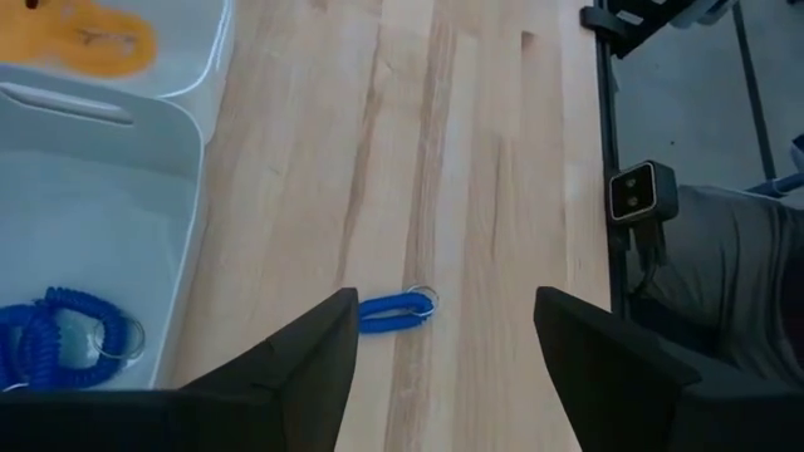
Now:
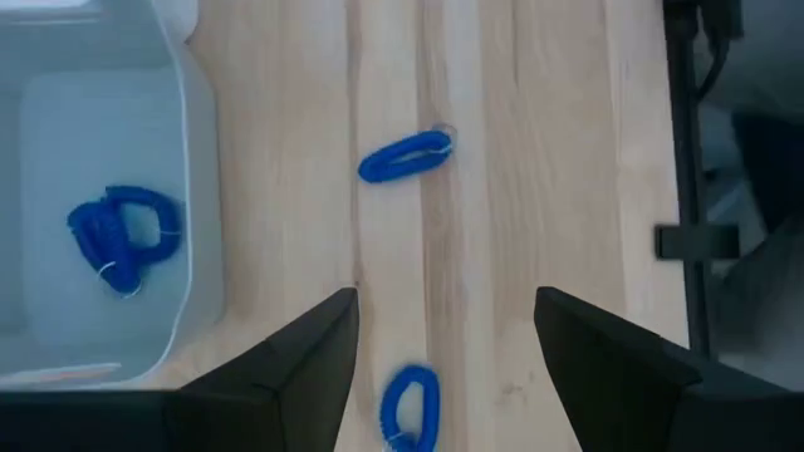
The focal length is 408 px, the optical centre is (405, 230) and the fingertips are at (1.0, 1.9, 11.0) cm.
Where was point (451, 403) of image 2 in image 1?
out of view
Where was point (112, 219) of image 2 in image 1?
[45, 329]
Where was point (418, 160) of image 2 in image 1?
[398, 318]
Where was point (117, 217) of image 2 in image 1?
[52, 328]
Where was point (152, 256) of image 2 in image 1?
[81, 380]
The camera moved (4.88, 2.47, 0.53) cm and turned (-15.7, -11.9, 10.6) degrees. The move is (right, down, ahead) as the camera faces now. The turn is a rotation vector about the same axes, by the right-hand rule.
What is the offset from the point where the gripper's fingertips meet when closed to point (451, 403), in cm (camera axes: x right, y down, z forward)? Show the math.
Match in image 1: out of view, so can't triangulate
Depth by eye ≈ 26.8 cm
Right of the camera ≈ 3.1 cm
Down from the camera ≈ 11.5 cm
From the fingertips = (right, down, depth) - fingertips = (3.1, 11.5, 26.8) - (1.0, 1.9, 11.0) = (2.1, 9.6, 15.8) cm
Between the fingers? no
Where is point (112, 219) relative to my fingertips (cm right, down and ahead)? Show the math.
Match in image 1: (45, 329)
Lens distortion: small
Corrected for the turn = (45, 329) rotated by (15.7, 11.9, -10.6) degrees = (194, 256)
Parallax in x = 194 - 112 = 82 px
Pixels from centre = 194 - 405 = -211 px
Depth = (focal length * move right - pixels from centre * move ahead) / parallax = (408 * 4.88 - (-211) * 0.53) / 82 = (1991.04 - (-111.83)) / 82 = 2102.87 / 82 = 25.6 cm
Right of the camera ≈ -18.6 cm
Down from the camera ≈ -0.7 cm
From the fingertips = (right, down, depth) - fingertips = (-18.6, -0.7, 25.6) - (1.0, 1.9, 11.0) = (-19.6, -2.6, 14.6) cm
Between the fingers? no
